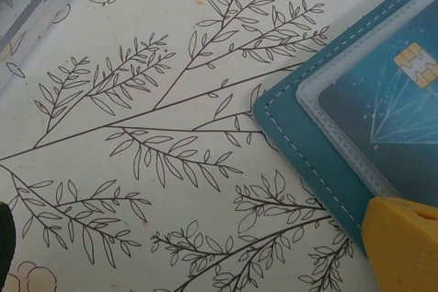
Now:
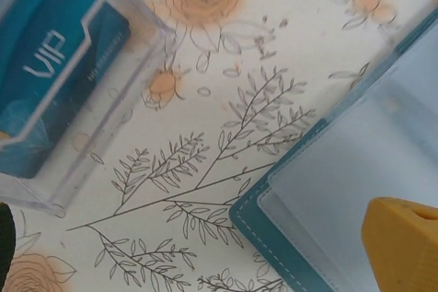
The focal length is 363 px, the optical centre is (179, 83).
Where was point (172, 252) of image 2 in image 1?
[115, 199]
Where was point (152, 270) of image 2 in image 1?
[85, 225]
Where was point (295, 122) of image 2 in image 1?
[296, 20]
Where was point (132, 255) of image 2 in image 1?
[56, 204]
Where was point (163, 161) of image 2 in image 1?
[109, 73]
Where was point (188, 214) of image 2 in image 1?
[141, 144]
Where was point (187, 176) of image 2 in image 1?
[142, 92]
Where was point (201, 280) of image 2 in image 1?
[156, 238]
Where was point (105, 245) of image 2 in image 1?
[18, 190]
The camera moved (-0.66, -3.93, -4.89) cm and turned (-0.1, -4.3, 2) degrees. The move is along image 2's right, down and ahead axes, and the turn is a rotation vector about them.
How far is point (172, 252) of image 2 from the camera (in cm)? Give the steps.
Same point in image 1: (115, 199)
Lens distortion: small
Without the rotation = (115, 199) rotated by (0.1, 4.3, -2) degrees = (147, 199)
Shift in y = 199 - 252 = -53 px
Pixels from centre = 199 - 83 = 116 px
Depth = (focal length * move down - pixels from centre * move ahead) / shift = (363 * (-3.93) - 116 * (-4.89)) / (-53) = (-1426.59 - (-567.24)) / (-53) = -859.35 / (-53) = 16.2 cm
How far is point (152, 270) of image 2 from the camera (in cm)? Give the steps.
Same point in image 1: (85, 225)
Lens distortion: small
Without the rotation = (85, 225) rotated by (0.1, 4.3, -2) degrees = (118, 225)
Shift in y = 225 - 270 = -45 px
Pixels from centre = 225 - 83 = 142 px
Depth = (focal length * move down - pixels from centre * move ahead) / shift = (363 * (-3.93) - 142 * (-4.89)) / (-45) = (-1426.59 - (-694.38)) / (-45) = -732.21 / (-45) = 16.3 cm
